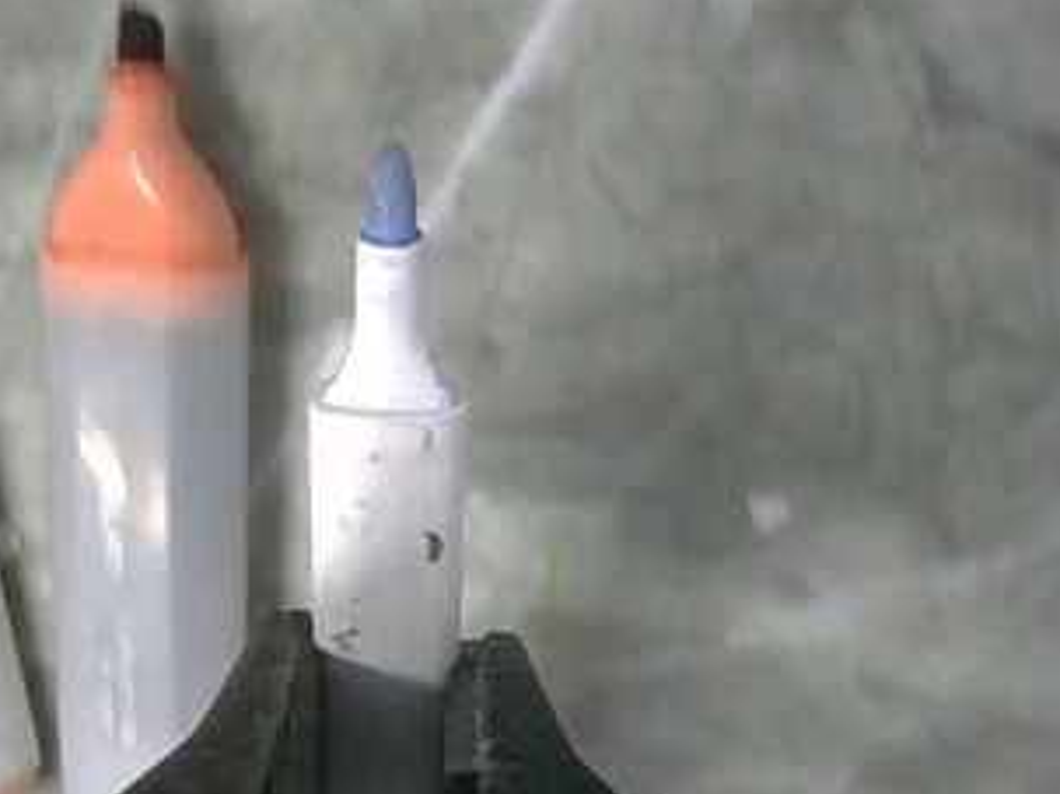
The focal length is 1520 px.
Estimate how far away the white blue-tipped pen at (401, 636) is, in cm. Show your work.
Physical span ≈ 1.1 cm
Edges: (320, 636), (456, 636)
Apparent span = 456 - 320 = 136 px
Distance from the camera = focal length · physical span / apparent span = 1520 · 1.1 / 136 = 12.3 cm
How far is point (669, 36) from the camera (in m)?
0.153
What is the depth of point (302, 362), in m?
0.175
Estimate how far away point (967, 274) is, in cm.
15.3
